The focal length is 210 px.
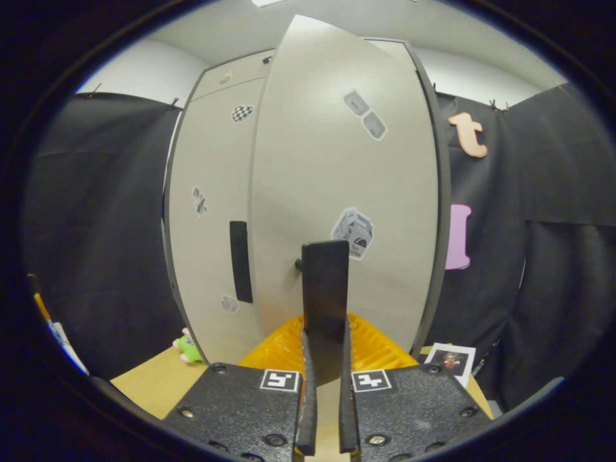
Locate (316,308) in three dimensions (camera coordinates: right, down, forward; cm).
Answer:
(0.4, 5.1, 11.2)

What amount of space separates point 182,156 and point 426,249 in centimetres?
49.3

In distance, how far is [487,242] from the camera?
2.100 feet

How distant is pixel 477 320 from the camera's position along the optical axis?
0.667m

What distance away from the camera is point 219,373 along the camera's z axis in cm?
5.6

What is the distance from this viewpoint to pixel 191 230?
361mm

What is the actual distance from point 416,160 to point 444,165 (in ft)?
0.153

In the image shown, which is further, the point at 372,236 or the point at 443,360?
the point at 443,360

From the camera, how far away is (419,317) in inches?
10.53

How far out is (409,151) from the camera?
0.759ft

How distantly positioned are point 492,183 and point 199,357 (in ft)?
4.762

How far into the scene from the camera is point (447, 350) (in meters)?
0.476

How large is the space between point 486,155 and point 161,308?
179.5 cm

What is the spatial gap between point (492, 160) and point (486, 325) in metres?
0.941

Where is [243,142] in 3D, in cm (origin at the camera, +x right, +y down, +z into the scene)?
(-11.5, -17.5, 31.8)

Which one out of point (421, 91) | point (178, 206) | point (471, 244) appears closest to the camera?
point (421, 91)

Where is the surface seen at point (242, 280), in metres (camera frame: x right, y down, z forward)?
(-0.105, 0.088, 0.306)

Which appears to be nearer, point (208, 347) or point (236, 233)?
point (236, 233)

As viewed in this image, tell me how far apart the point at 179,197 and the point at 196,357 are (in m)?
0.655

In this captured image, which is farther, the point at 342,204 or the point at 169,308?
the point at 169,308

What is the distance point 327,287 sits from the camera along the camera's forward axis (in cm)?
11.6

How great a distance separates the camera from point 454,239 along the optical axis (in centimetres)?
68.5

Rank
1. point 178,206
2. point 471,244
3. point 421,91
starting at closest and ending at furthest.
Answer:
point 421,91 < point 178,206 < point 471,244
